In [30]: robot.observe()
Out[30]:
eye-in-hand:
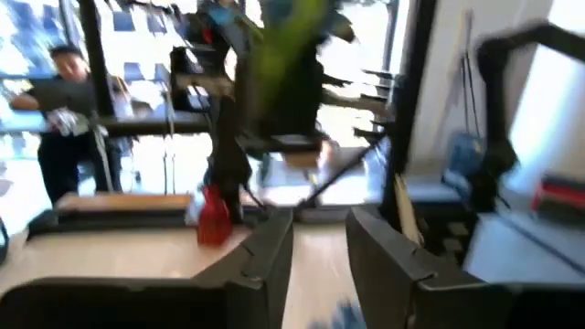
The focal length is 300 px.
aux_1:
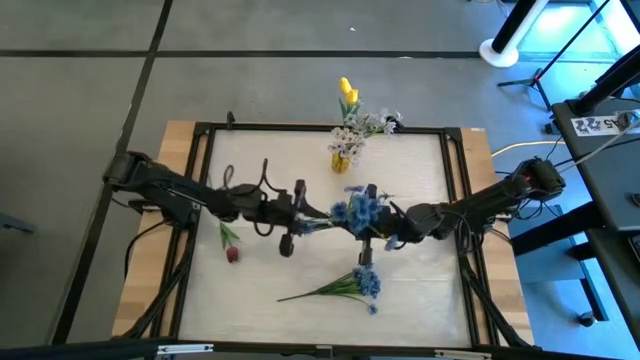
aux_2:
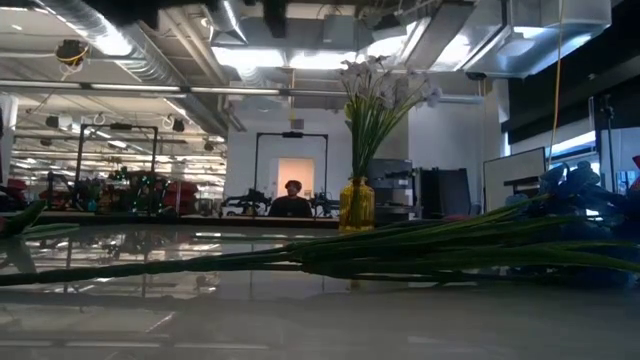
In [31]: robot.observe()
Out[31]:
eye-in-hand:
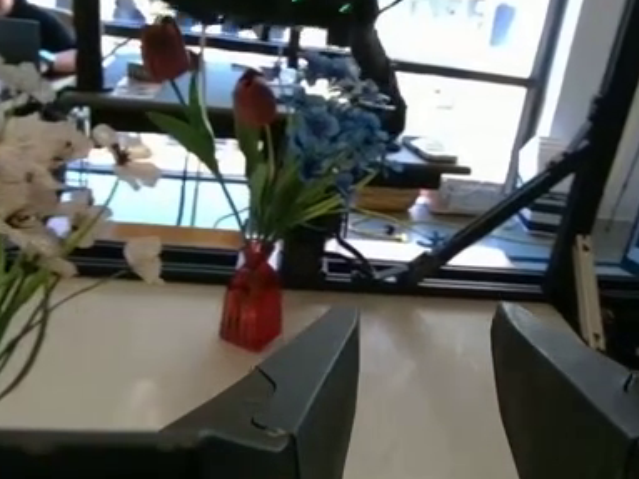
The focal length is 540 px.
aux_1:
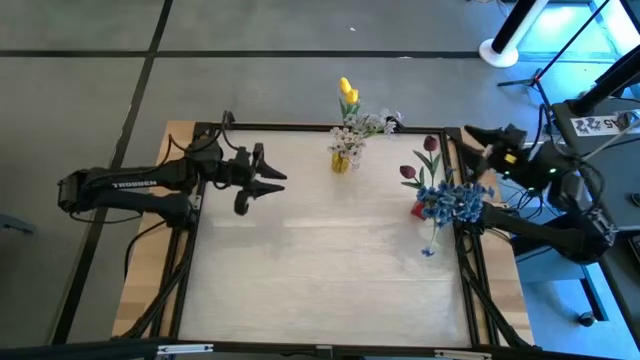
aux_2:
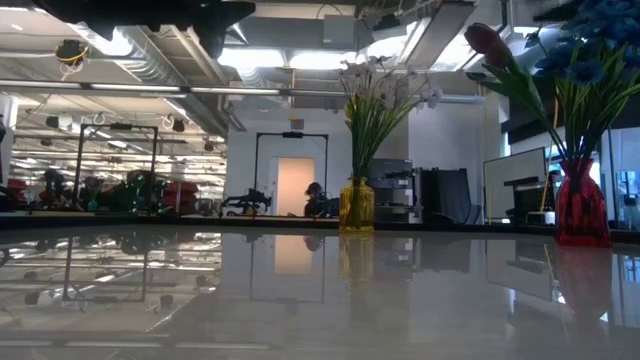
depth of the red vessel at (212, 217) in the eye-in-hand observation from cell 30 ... 54.8 cm
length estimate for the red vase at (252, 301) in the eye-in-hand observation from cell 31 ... 11.6 cm
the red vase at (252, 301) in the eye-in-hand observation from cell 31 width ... 5.7 cm
